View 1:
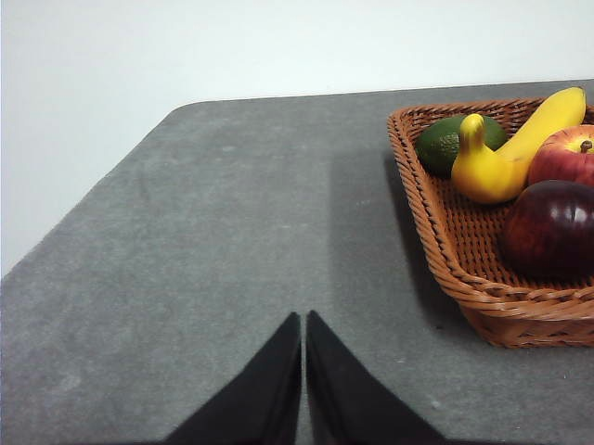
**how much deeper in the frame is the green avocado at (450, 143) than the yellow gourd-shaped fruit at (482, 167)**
About 7.0cm.

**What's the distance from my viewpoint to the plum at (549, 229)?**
About 25.3cm.

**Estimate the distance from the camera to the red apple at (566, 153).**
About 30.1cm.

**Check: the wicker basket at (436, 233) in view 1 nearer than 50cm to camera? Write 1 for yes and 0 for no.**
1

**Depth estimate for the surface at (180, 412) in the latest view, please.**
About 23.2cm.

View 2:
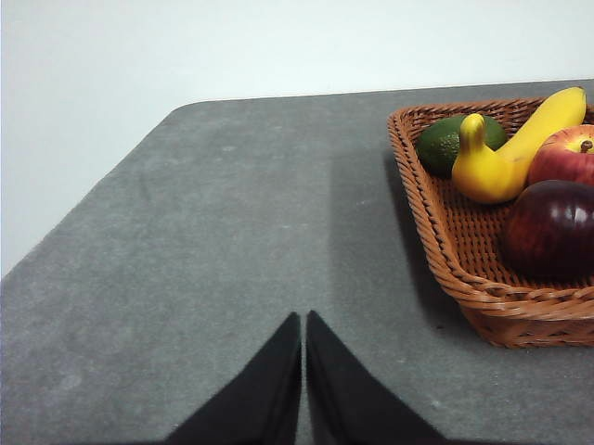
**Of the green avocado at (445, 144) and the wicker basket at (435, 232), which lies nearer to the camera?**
The wicker basket.

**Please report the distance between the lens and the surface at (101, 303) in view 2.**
About 31.1cm.

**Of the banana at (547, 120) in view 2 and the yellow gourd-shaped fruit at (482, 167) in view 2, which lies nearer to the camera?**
The yellow gourd-shaped fruit.

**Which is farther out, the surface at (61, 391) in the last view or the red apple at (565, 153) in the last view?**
The red apple at (565, 153) in the last view.

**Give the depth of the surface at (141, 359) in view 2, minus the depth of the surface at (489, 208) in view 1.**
-9.2cm.

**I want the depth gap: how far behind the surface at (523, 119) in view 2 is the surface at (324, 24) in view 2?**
About 22.7cm.

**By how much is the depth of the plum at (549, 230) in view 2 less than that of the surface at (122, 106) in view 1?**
48.1cm.

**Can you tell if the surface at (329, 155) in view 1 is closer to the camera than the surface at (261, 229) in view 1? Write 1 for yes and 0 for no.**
0

